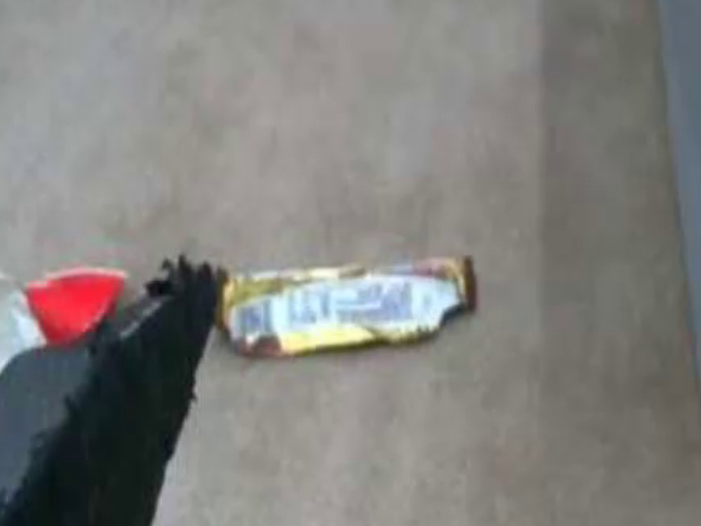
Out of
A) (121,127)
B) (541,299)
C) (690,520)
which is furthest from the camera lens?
(121,127)

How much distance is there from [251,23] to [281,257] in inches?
11.70

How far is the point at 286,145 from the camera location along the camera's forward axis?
2.501 feet

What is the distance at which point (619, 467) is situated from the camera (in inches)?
20.65

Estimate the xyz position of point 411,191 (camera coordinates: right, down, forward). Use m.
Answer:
(0.057, -0.048, 0.709)

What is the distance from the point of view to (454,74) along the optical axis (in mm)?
811

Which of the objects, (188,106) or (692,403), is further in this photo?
(188,106)

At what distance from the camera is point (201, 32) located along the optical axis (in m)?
0.885

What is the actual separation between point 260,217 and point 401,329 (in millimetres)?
168

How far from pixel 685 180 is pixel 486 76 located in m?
0.254

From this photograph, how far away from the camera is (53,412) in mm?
88

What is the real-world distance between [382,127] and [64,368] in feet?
2.235

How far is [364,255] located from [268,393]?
12.9 cm

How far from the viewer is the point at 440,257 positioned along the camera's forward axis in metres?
0.658

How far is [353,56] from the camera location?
0.842 meters

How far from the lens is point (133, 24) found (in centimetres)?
90.6

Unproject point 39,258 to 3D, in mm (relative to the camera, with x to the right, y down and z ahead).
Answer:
(-254, -2, 694)

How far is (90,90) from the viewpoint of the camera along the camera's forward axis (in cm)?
83.7

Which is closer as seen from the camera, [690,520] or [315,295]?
[690,520]

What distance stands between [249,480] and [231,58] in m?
0.411

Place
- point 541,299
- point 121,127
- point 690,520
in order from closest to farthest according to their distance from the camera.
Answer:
point 690,520 < point 541,299 < point 121,127

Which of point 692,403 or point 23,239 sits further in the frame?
point 23,239

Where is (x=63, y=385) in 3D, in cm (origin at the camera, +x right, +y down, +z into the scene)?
(-3.2, 1.0, 9.3)
